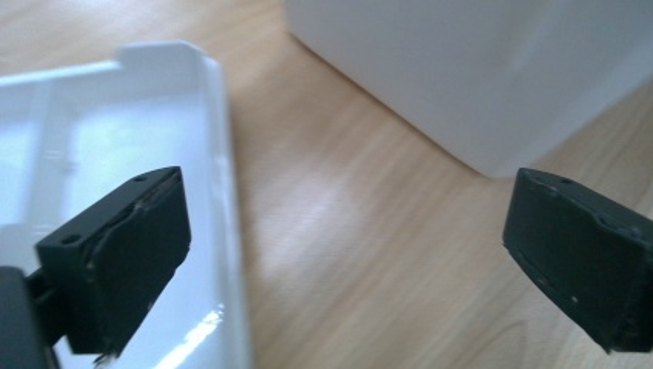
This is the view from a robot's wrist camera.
depth of the spot at x=493, y=125 relative to the spot at x=604, y=45, how much more
45 millimetres more distance.
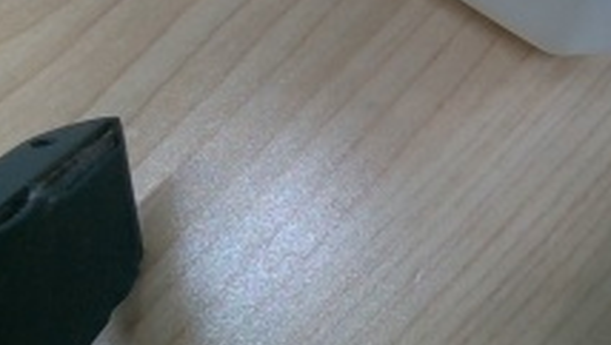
depth of the spot at x=161, y=229 relative to the spot at x=67, y=235, how much more
28 millimetres more distance.
